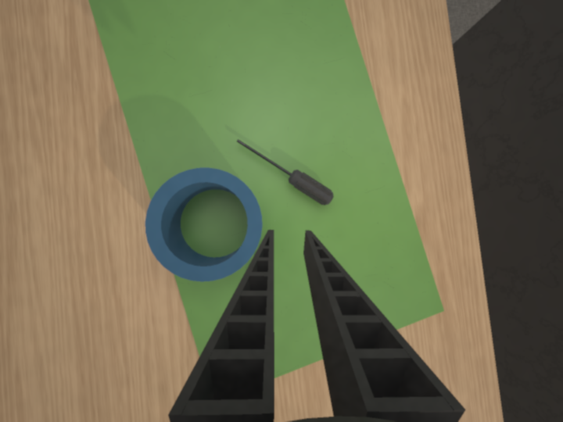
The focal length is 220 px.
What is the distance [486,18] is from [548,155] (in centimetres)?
33.5

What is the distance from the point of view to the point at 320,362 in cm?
25.4

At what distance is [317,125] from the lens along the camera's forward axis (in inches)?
10.31

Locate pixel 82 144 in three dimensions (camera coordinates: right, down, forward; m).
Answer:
(-0.216, -0.072, 0.239)

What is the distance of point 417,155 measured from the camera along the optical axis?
0.906ft

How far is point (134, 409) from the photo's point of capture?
23.3 centimetres

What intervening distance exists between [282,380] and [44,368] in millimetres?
248

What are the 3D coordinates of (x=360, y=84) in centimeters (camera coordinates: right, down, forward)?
(9.7, -15.4, 26.9)

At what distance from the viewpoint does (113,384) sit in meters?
0.232

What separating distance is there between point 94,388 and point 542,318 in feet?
2.479

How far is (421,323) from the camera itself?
0.879 ft

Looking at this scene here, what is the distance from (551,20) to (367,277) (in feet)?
1.865

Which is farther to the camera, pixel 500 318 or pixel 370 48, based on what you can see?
pixel 500 318

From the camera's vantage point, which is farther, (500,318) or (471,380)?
(500,318)

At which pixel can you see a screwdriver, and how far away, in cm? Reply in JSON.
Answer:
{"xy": [302, 181], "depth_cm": 23.9}

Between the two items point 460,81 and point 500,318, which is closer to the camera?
point 500,318

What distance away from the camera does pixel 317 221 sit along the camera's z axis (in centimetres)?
25.7

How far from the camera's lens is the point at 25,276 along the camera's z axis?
0.749ft
